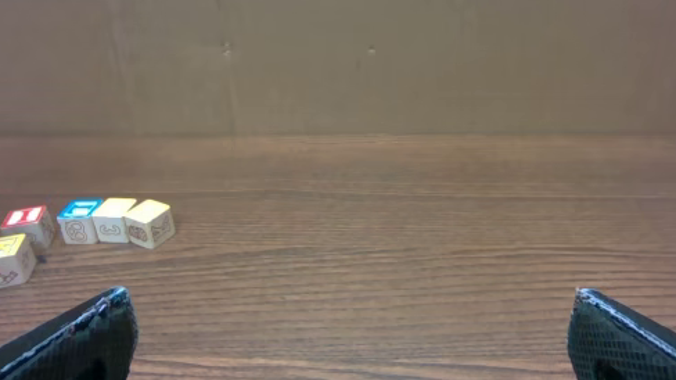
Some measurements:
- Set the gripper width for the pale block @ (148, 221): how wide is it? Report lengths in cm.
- Approximately 3.9 centimetres
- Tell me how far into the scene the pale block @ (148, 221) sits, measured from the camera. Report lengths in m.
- Approximately 0.395 metres
